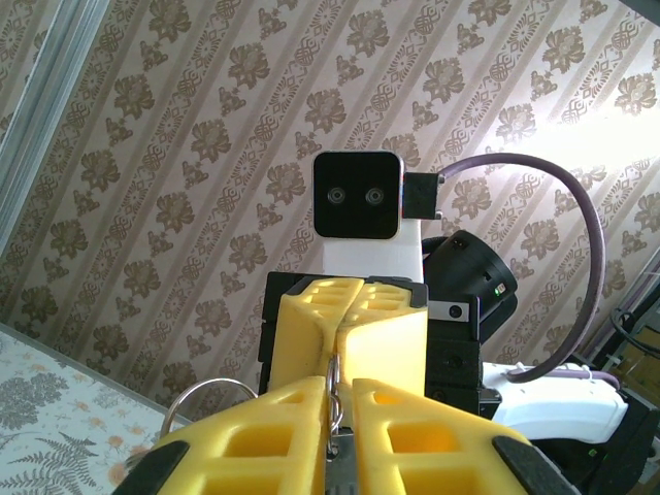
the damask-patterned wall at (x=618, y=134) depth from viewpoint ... 655 mm
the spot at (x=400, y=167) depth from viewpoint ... 187 mm
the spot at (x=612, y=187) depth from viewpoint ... 670 mm
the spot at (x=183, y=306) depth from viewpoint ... 709 mm
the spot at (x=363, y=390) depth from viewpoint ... 83 mm
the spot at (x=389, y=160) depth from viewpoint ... 187 mm
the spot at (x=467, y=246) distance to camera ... 258 mm
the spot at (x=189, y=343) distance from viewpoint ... 721 mm
